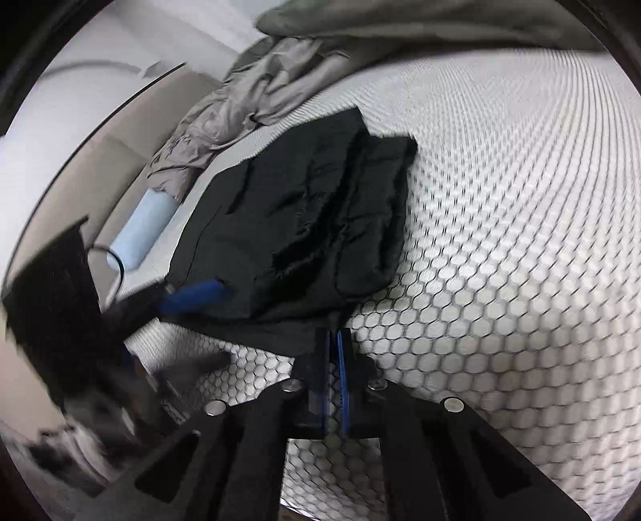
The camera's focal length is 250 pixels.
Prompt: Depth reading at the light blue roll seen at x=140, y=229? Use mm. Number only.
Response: 688

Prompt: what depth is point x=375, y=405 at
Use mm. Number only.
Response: 70

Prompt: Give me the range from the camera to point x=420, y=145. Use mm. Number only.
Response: 189

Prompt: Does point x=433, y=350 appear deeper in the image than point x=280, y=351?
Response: No

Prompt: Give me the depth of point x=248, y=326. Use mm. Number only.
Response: 171

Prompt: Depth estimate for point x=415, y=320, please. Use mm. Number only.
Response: 122

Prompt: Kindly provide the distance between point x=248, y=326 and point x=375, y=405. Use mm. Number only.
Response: 125

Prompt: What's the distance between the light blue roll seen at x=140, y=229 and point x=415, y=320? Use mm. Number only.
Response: 948

